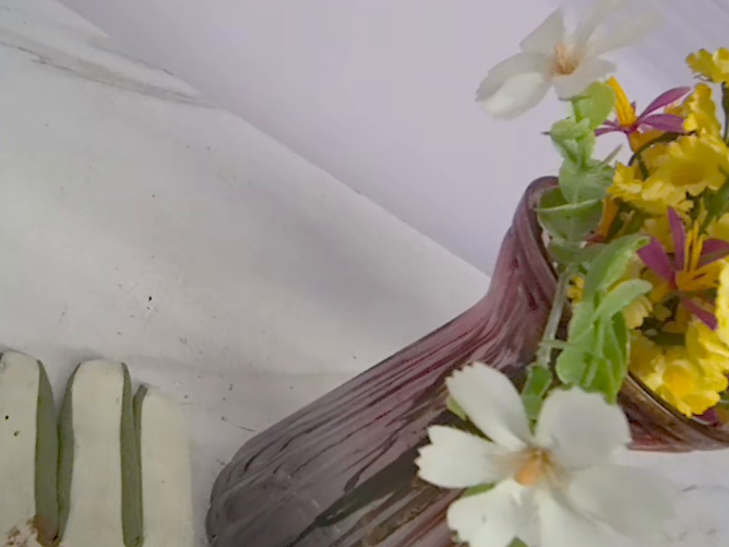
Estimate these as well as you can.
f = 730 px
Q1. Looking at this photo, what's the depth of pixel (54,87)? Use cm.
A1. 47.1cm

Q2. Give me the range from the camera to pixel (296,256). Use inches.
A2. 21.0in

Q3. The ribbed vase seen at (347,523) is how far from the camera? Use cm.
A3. 30.0cm

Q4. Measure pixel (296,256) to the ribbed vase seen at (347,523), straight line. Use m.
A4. 0.261m

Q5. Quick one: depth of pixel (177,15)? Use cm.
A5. 54.6cm

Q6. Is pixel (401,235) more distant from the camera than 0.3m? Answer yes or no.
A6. Yes

